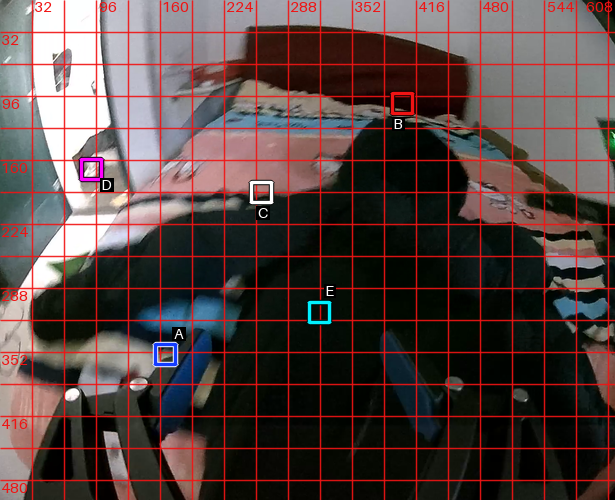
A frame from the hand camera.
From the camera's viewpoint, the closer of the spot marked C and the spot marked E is the spot marked E.
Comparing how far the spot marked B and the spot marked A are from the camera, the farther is the spot marked B.
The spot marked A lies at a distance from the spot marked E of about 0.18m.
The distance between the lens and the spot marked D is 1.83m.
